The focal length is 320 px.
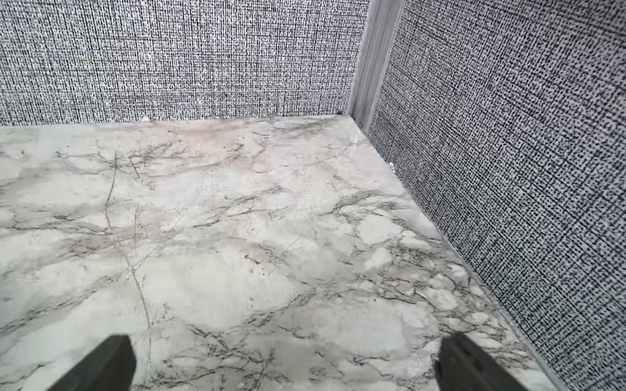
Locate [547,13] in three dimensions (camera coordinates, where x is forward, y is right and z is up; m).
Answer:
(0.333, 0.234, 0.172)

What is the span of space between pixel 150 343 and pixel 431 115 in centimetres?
44.7

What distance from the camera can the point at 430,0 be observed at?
46.8 cm

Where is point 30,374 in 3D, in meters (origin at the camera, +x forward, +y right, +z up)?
(0.234, -0.214, -0.126)

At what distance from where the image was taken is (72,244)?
32.0cm

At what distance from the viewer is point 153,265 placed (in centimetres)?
32.0

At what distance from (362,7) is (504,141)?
302 millimetres

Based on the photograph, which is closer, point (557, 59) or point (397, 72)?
point (557, 59)

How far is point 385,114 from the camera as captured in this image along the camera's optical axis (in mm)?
573

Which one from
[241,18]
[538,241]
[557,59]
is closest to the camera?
[557,59]

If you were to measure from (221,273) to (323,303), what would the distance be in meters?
0.106

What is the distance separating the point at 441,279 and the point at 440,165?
7.02 inches

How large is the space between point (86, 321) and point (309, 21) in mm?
478

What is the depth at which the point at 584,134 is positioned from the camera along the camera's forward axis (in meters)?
0.315

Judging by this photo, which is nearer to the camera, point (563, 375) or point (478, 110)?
point (563, 375)

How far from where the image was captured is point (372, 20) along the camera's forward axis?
53.5 cm

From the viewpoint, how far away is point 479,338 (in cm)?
32.7

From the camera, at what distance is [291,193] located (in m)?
0.435

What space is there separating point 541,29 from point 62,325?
1.714ft

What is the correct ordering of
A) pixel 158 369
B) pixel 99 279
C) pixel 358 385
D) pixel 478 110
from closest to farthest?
pixel 158 369 → pixel 358 385 → pixel 99 279 → pixel 478 110

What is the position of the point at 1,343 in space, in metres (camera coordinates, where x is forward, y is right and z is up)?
(0.244, -0.250, -0.111)

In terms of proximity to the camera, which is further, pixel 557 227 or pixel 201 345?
pixel 557 227

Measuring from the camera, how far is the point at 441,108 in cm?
47.4
